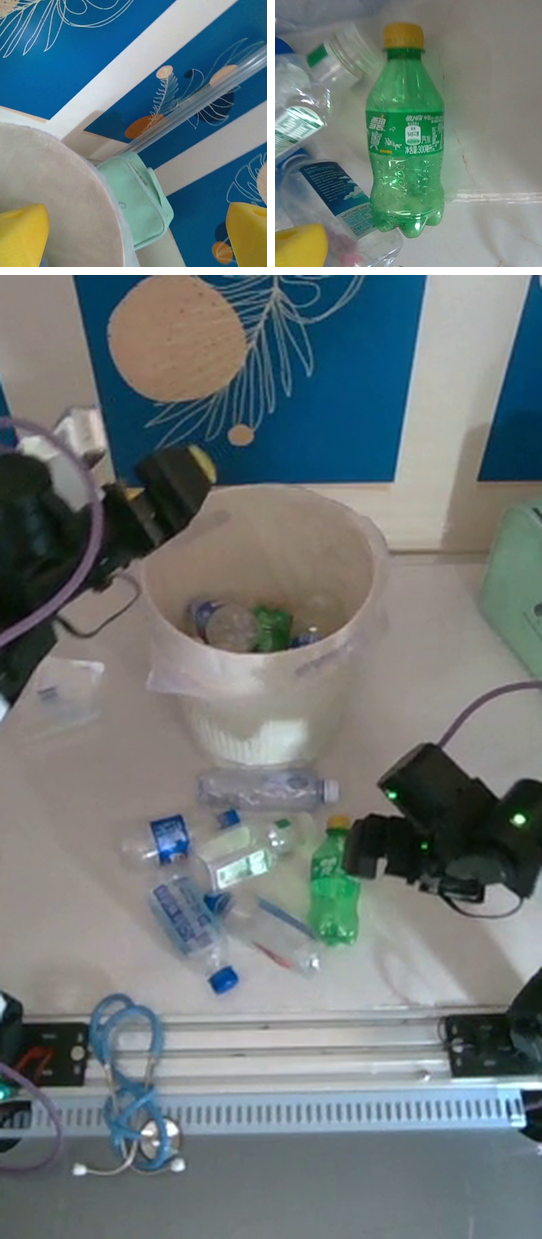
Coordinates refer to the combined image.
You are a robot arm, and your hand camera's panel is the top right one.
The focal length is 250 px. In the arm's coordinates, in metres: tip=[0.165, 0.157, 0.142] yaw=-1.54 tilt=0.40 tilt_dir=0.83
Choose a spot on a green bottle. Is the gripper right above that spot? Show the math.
Green bottle: at (406, 143)
Going straight down, the gripper lands at: (485, 161)
Offset right in the picture ~ -0.047 m
Offset up in the picture ~ 0.023 m
Picture right, in the arm's axes = (cos(yaw), sin(yaw)) = (cos(-1.54), sin(-1.54)) = (0.031, -1.000)
Picture up, in the arm's axes = (-sin(yaw), cos(yaw)) = (1.000, 0.031)
Move = offset right * picture right + offset up * picture up = -0.047 * (0.031, -1.000) + 0.023 * (1.000, 0.031) = (0.022, 0.048) m
Target = tip + move = (0.165, 0.157) + (0.022, 0.048) = (0.187, 0.205) m
Distance to move = sqrt(0.022**2 + 0.048**2) = 0.053 m
Lined up (within 0.02 m)? 0.053 >= 0.02, so no
